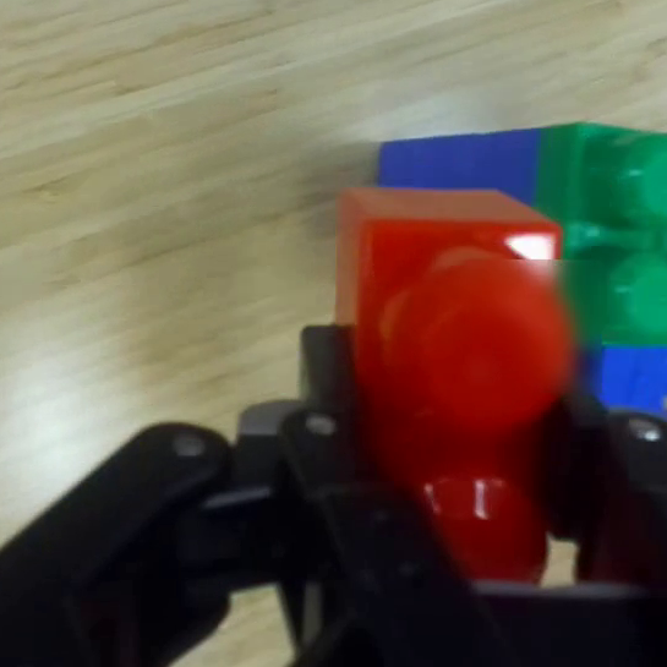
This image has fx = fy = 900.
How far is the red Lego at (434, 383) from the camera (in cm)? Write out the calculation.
Physical size: about 3.2 cm
Opposite edges: (358, 382), (566, 387)
Apparent size = sqrt((566 - 358)^2 + (387 - 382)^2) = 208 px
Depth = focal length * physical size / apparent size = 900 * 3.2 / 208 = 13.8 cm
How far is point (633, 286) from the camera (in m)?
0.239
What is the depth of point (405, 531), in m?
0.096
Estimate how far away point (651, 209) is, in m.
0.242
